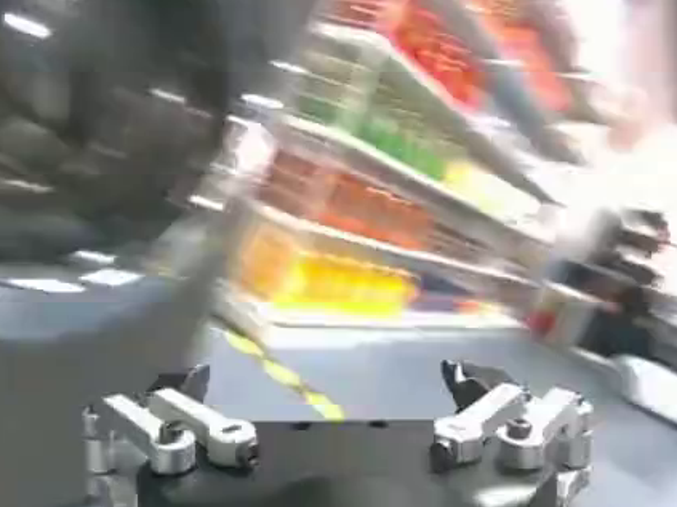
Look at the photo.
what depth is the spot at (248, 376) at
1.499 m
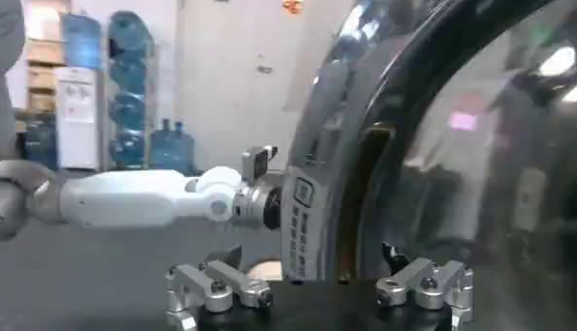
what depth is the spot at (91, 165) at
2.581 m
